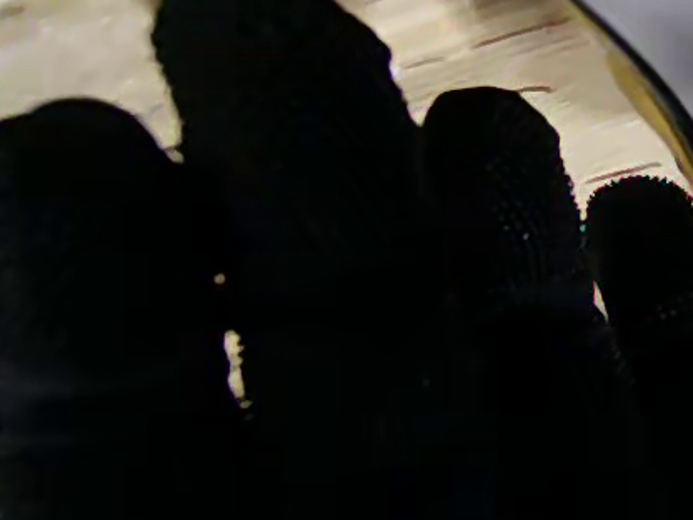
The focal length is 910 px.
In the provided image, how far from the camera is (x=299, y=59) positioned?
0.285 ft

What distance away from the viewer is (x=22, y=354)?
9.0 cm

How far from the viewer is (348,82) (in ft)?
0.29

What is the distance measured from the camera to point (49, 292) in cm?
8.8

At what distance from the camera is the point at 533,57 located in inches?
5.78

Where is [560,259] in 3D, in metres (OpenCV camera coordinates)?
(0.024, 0.000, 0.101)

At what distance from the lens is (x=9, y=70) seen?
12.3 centimetres

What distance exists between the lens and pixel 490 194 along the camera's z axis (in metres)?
0.10

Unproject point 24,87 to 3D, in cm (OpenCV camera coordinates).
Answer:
(-3.9, -2.2, 12.6)

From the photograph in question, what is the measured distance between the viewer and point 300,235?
8.5cm

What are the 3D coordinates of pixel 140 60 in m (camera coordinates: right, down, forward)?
(-0.025, -0.026, 0.127)

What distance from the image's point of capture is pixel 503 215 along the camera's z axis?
0.10 metres
